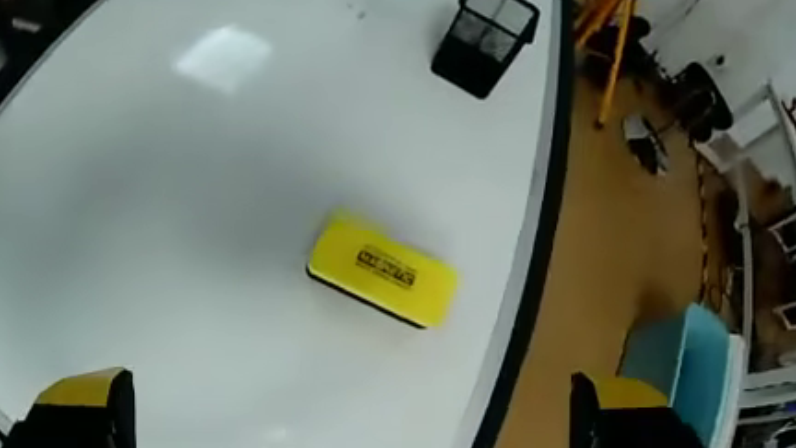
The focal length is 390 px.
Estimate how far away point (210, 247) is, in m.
0.291
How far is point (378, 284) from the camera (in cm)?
27.8
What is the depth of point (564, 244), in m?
1.283
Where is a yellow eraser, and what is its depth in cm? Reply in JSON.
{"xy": [356, 260], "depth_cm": 28.3}
